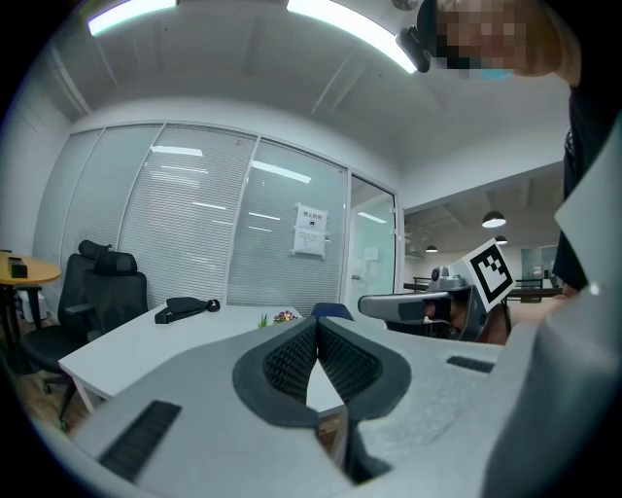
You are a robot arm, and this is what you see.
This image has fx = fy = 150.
From the look of it, point (278, 117) is 1.34 m from the camera.
Of point (336, 130) and point (319, 230), the one nearer the lens is point (319, 230).
The distance from the camera to point (423, 203) comes out to 1.74 m.
The camera sees point (296, 232) at a depth of 1.33 m.
Point (289, 294) lies at roughly 1.26 m from the camera.
